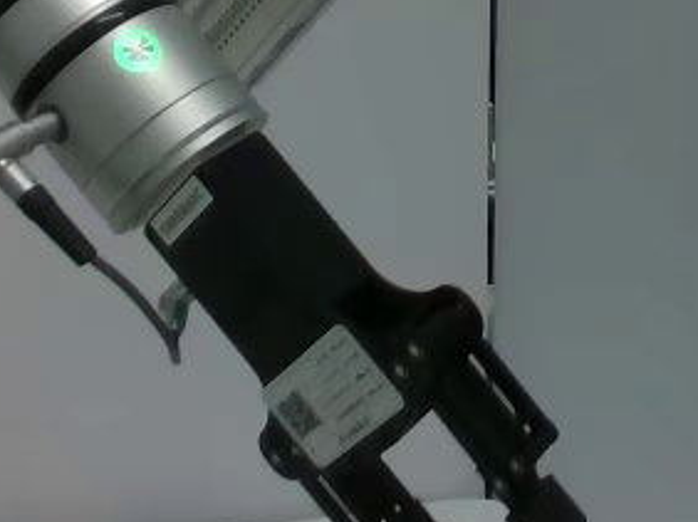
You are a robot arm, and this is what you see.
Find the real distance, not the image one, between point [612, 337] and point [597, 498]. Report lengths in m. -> 0.086
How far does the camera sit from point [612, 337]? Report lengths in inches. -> 29.9
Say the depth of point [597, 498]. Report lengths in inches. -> 30.7
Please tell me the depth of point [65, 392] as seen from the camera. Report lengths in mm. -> 785
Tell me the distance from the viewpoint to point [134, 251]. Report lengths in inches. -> 31.1
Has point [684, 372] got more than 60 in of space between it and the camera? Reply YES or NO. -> NO
